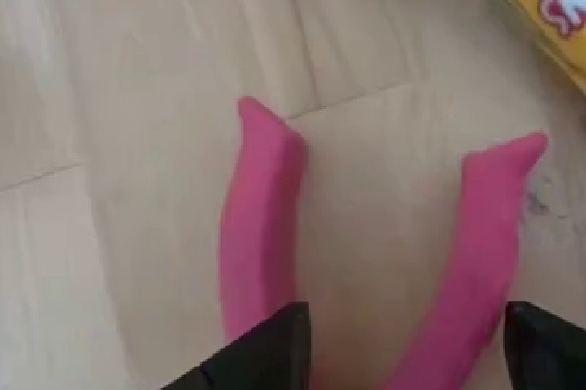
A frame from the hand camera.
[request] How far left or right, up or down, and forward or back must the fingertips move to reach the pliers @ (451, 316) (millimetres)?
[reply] 8 millimeters right, 4 millimeters up, 4 millimeters back
